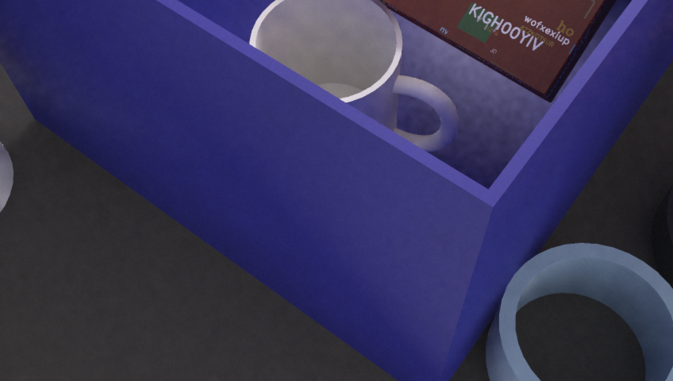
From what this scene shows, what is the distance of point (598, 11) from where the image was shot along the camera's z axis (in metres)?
0.39

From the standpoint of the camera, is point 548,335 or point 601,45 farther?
point 548,335

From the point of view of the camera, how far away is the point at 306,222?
34.3 centimetres

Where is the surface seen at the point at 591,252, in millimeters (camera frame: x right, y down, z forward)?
(128, 31, 415)

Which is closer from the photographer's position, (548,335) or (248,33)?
(548,335)

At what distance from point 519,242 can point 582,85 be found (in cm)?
10.9

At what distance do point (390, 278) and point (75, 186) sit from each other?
0.810ft

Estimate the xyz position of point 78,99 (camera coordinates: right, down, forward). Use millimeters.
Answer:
(-132, -47, 423)

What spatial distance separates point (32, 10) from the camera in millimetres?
365

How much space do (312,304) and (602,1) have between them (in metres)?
0.21

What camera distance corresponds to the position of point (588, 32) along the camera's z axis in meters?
0.41

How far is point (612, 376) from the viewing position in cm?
43.3

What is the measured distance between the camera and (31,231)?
482mm

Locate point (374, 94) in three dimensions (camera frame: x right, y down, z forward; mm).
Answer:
(19, -48, 415)

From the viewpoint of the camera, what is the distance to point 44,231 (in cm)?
48.2

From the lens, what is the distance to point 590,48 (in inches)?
21.01

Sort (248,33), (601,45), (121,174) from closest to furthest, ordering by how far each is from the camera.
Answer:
(601,45) < (121,174) < (248,33)

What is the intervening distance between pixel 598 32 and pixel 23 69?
35.5 centimetres

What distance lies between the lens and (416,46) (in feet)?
1.76

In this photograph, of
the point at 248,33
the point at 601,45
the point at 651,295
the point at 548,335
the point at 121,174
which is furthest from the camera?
the point at 248,33

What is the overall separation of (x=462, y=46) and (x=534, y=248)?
11.2 cm

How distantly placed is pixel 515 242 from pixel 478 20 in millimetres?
128
